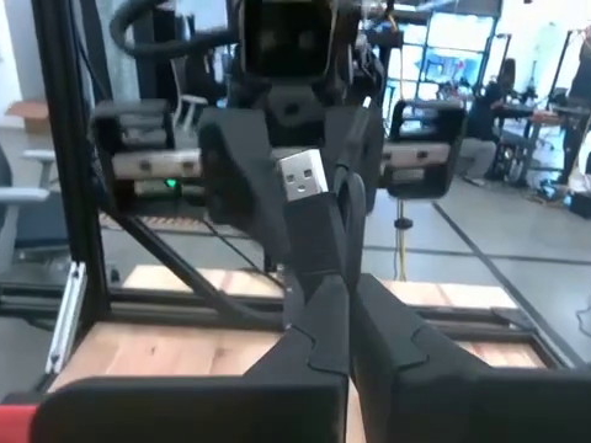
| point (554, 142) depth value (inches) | 177.1 |
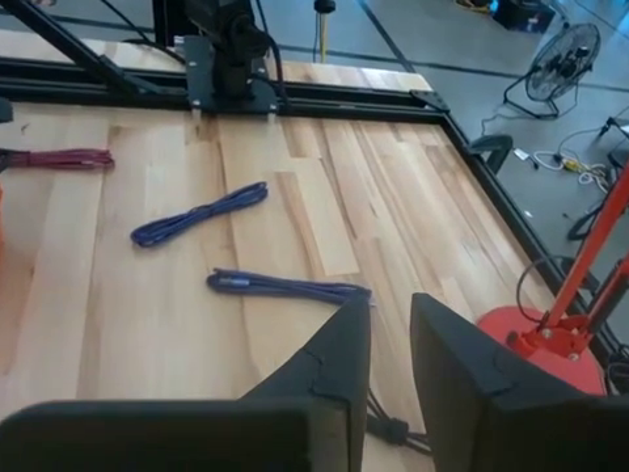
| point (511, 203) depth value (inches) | 24.0 |
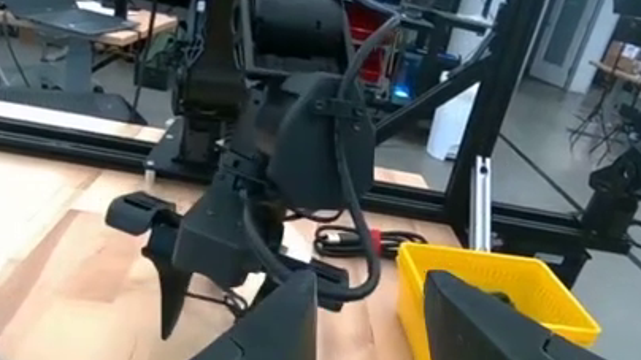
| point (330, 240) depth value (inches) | 23.2 |
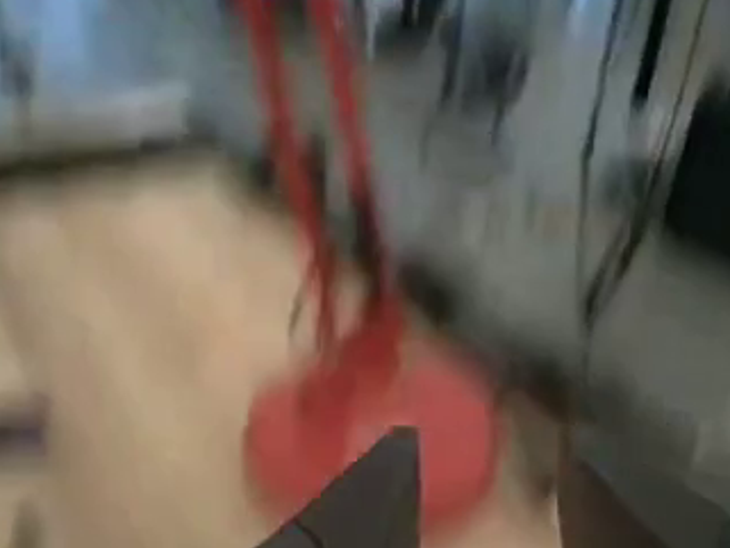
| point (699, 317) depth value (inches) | 84.5 |
